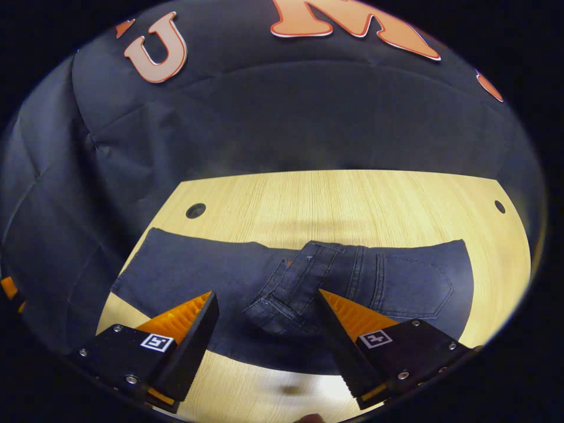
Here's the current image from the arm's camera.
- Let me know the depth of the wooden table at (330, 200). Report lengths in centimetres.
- Somewhere near 39.5 cm.
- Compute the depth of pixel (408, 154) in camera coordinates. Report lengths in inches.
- Roughly 15.4 in.
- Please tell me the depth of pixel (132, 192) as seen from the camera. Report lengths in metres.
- Somewhere near 0.595 m.
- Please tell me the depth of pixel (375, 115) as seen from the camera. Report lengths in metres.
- Looks like 0.338 m.
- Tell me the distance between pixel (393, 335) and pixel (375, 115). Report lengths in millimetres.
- Best guess: 447 mm.
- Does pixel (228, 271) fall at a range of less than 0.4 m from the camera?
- Yes
